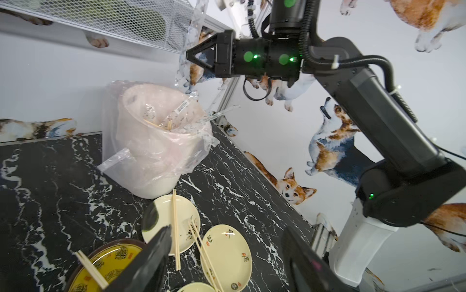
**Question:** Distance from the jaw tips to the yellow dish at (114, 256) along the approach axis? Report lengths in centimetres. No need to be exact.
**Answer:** 14 centimeters

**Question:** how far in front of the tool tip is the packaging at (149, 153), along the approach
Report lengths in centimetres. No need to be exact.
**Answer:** 21 centimeters

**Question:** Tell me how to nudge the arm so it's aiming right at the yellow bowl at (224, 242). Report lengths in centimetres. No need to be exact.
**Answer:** left by 1 centimeter and down by 36 centimeters

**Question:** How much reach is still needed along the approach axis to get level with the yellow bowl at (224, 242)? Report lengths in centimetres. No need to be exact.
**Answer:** 23 centimeters

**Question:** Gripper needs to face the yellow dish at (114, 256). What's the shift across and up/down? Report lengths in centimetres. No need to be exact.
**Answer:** left by 24 centimeters and down by 26 centimeters

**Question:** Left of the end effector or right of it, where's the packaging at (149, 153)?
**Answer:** left

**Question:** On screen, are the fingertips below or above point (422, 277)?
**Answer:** above

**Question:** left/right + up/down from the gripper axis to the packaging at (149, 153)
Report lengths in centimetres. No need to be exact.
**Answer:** left by 15 centimeters and down by 7 centimeters

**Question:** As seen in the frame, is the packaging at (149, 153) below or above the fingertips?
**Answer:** above

